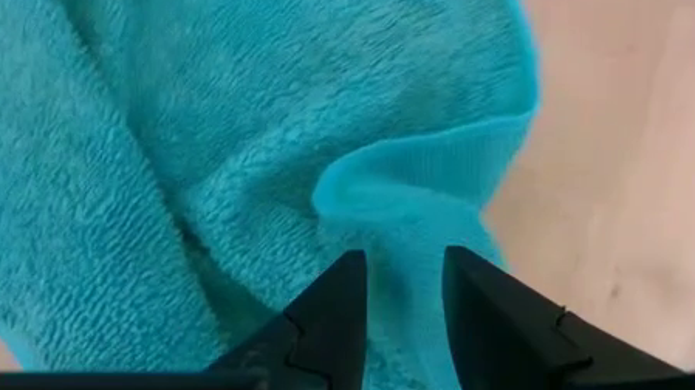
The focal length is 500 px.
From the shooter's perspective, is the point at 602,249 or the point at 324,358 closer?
the point at 324,358

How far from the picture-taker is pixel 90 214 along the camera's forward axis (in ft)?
0.478

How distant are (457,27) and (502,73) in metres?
0.024

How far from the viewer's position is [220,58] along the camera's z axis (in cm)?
17.3

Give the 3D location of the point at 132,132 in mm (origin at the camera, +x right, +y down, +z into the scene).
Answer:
(-70, -20, 163)

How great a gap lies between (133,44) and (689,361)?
229 mm

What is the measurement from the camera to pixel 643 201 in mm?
191

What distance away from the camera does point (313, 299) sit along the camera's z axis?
7.9cm

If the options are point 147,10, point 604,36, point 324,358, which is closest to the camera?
point 324,358

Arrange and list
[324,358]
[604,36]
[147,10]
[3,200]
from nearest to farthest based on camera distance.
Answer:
[324,358] < [3,200] < [147,10] < [604,36]

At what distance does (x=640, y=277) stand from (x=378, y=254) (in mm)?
108

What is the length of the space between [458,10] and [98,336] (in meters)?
0.164

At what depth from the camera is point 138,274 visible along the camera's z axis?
0.475ft

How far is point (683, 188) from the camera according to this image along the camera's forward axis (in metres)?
0.195

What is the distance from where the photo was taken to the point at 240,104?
16.9 cm

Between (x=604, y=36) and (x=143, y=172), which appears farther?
(x=604, y=36)

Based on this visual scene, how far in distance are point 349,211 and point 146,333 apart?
6.7 centimetres

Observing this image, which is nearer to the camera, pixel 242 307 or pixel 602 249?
pixel 242 307

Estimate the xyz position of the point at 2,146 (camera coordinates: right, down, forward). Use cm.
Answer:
(-10.4, -1.5, 14.9)

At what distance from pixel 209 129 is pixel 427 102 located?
0.077 metres

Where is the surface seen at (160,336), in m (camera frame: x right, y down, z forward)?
(-0.053, 0.040, 0.142)

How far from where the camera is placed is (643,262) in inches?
7.37

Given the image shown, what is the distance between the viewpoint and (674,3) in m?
0.208
